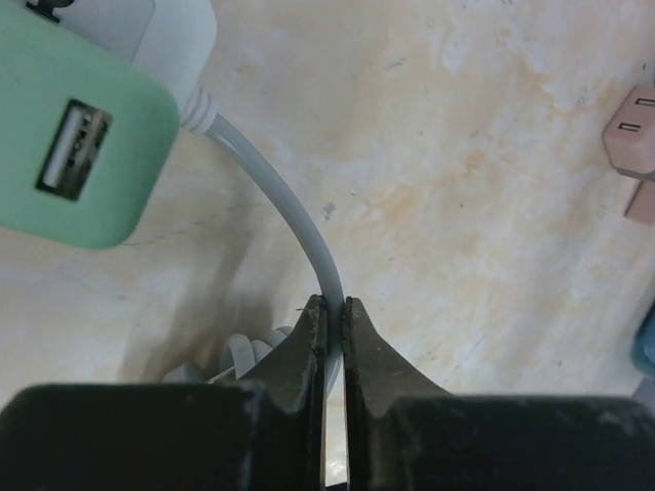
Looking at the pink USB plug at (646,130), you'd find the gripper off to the left in this shot.
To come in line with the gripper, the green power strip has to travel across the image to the right.
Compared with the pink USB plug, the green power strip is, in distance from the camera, closer.
